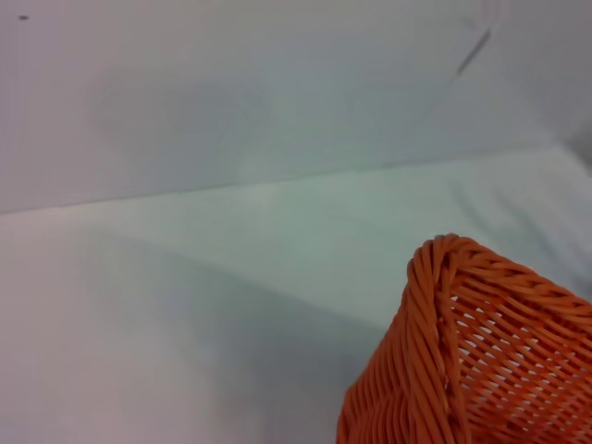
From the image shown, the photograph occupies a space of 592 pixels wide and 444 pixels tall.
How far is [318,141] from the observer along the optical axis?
487 mm

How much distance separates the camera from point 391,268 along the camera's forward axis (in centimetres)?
49.5

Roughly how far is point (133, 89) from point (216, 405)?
19.2 cm

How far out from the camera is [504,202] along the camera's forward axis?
2.203ft

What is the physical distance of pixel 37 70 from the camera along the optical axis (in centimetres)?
28.7

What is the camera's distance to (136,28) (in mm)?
296

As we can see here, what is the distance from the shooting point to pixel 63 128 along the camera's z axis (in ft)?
1.069

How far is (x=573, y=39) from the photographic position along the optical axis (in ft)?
1.912

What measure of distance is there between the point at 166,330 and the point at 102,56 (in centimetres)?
16.4

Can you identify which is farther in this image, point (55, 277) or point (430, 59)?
point (430, 59)

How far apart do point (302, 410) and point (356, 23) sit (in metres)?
0.259

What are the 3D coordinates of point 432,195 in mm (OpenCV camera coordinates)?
(153, -31, 605)

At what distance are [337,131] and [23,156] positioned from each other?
25.6 centimetres

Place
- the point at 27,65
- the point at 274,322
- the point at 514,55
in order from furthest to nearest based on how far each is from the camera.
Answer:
the point at 514,55
the point at 274,322
the point at 27,65

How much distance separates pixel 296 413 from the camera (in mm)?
357

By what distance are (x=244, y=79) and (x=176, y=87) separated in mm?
49

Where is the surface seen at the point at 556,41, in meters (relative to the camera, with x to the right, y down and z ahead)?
(0.265, -0.183, 0.566)

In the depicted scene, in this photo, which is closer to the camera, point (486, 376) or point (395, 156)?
point (486, 376)

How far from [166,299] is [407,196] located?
0.305m

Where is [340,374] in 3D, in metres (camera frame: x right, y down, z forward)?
(0.036, 0.104, 0.394)

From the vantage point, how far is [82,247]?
362 mm

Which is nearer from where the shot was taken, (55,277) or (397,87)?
(55,277)

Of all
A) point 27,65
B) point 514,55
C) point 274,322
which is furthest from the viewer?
point 514,55
